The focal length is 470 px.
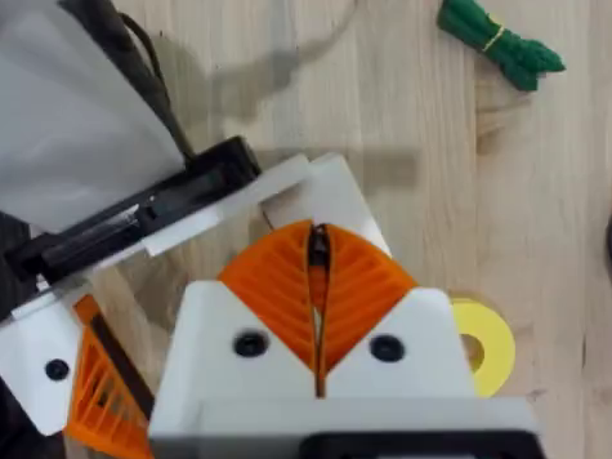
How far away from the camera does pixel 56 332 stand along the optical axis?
0.201m

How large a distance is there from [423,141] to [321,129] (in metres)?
0.082

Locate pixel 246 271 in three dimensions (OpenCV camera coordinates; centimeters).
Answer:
(-2.1, 1.5, 16.8)

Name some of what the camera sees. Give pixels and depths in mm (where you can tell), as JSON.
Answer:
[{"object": "green vegetable", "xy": [501, 44], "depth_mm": 344}, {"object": "white holder", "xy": [331, 183], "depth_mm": 191}, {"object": "flat yellow ring", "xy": [487, 339]}]

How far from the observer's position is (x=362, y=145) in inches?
14.64

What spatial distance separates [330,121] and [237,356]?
10.54 inches

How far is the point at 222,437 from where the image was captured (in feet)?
0.332

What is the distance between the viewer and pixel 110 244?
18.6 centimetres

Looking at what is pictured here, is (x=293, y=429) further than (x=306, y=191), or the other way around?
(x=306, y=191)

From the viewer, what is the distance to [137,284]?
0.380m

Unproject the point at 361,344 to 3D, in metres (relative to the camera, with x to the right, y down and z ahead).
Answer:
(0.016, 0.034, 0.138)

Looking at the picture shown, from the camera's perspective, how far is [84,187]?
16.1cm

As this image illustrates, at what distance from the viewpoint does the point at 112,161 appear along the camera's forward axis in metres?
0.158

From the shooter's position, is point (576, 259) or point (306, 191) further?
point (576, 259)

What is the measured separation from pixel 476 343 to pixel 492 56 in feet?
0.753

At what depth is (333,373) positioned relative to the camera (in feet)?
0.421

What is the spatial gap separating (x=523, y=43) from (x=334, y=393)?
32.1cm

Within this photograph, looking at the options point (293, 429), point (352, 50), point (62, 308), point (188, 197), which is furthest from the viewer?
point (352, 50)
